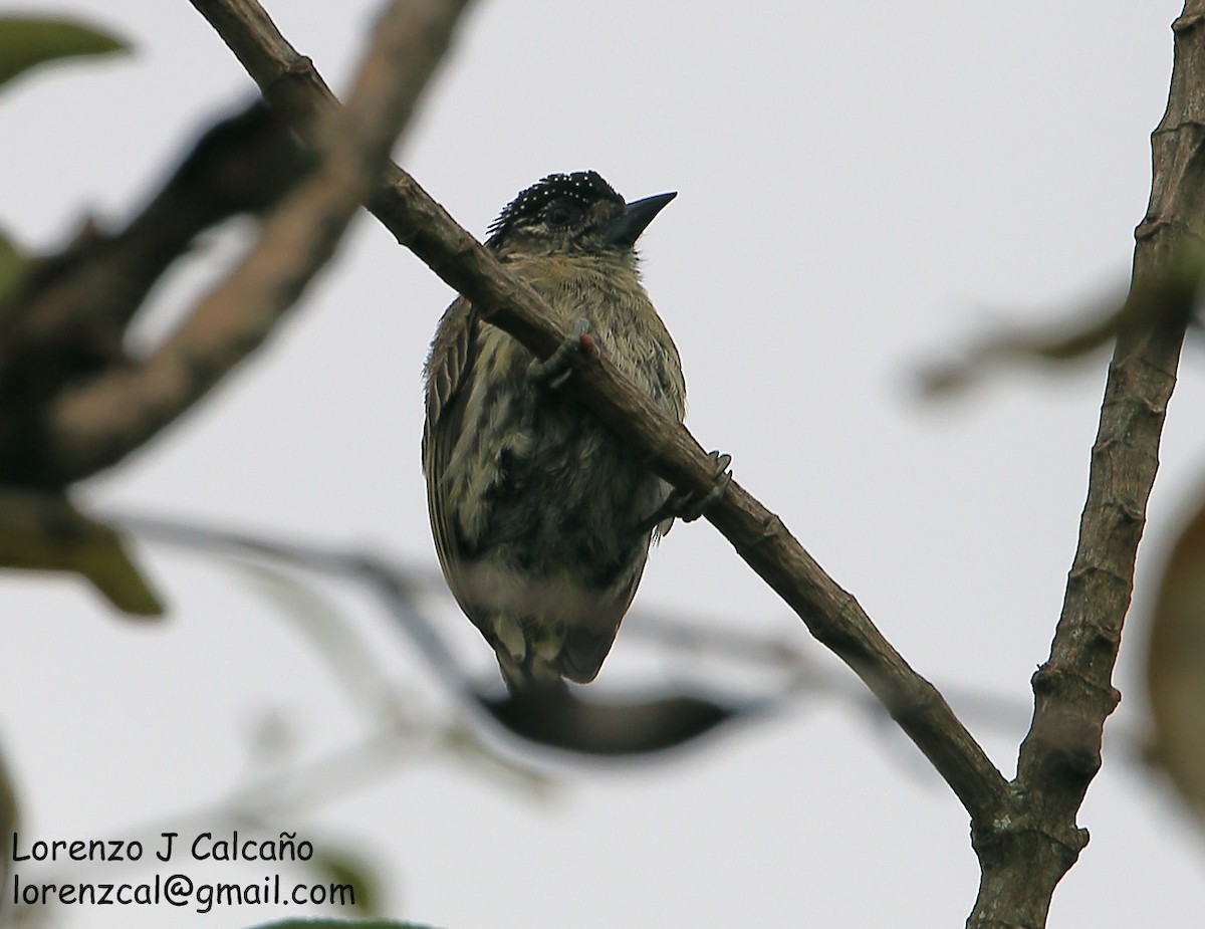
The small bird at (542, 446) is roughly 1.6 inches across.
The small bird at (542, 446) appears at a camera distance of 14.4 inches.
